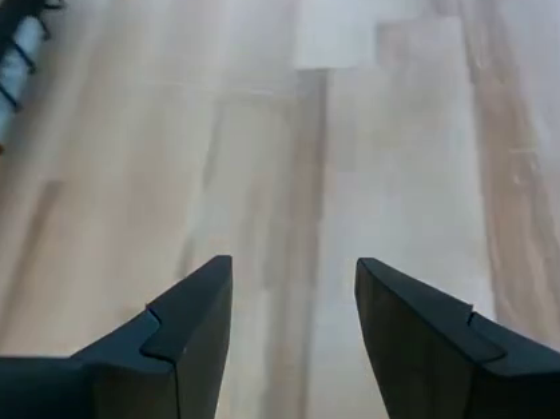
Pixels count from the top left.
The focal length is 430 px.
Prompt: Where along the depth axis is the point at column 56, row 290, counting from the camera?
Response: That's 19.9 centimeters.

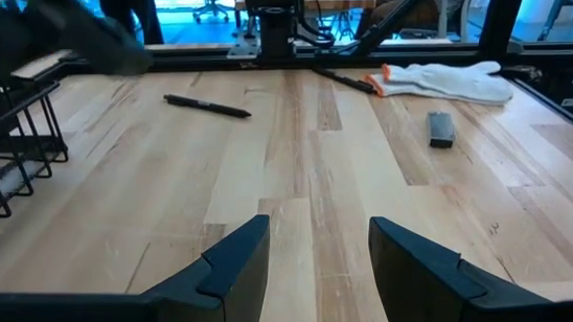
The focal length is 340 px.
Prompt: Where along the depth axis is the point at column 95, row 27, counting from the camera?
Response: That's 21.1 centimeters.

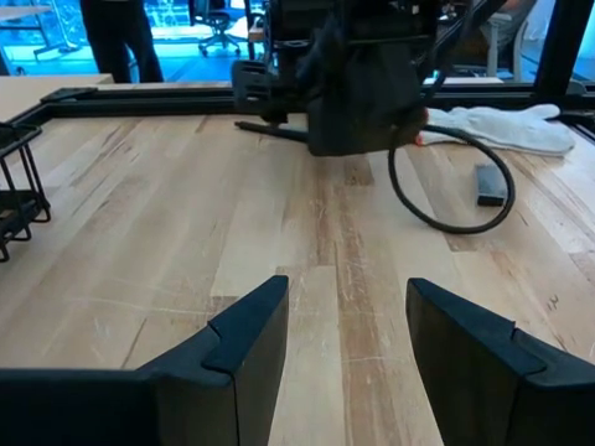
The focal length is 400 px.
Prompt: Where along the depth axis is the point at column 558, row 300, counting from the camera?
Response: That's 25.8 centimeters.

